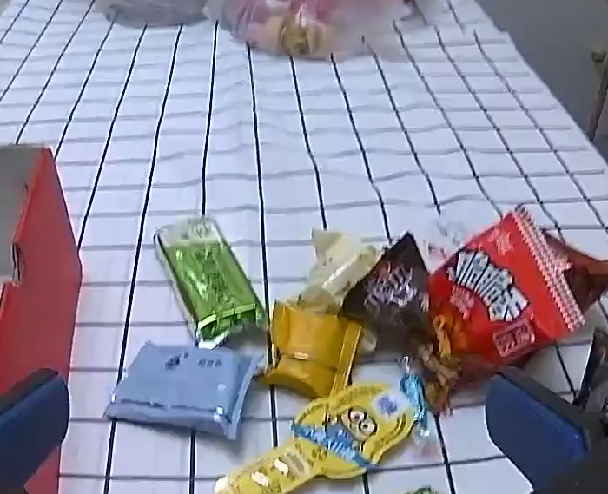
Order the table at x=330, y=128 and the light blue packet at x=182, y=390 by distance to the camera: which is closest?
The light blue packet
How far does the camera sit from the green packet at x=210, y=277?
43 cm
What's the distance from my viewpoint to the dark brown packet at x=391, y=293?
38 cm
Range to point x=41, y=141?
59 cm
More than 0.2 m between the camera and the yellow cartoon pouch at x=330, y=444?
Yes
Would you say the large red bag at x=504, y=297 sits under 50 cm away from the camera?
Yes
